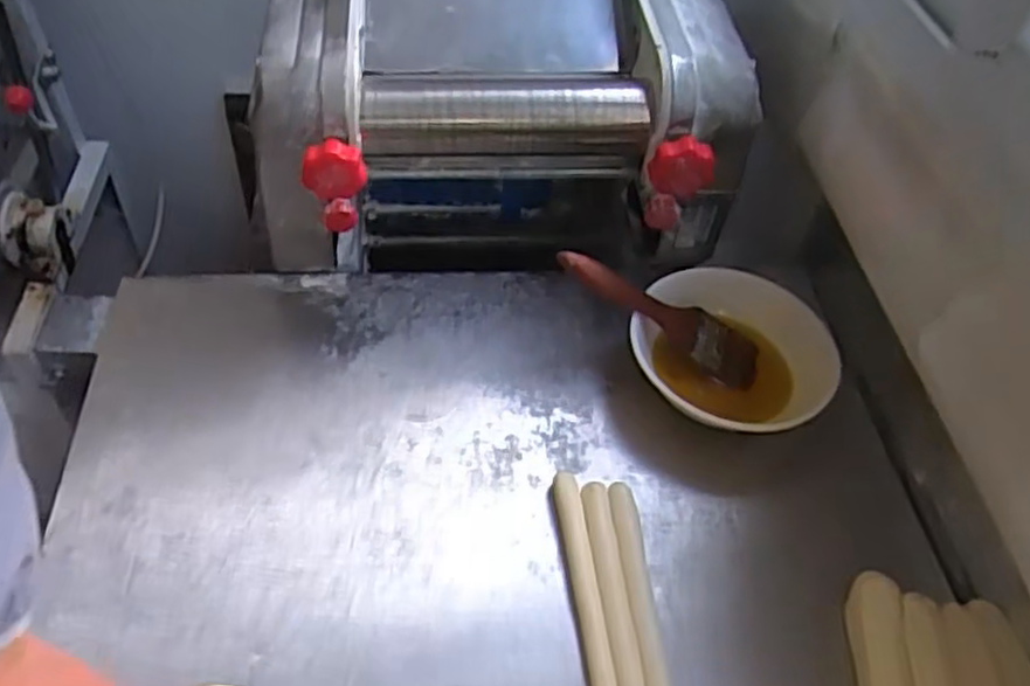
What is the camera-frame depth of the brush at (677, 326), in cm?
63.9
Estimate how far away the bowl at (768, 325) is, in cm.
64.2
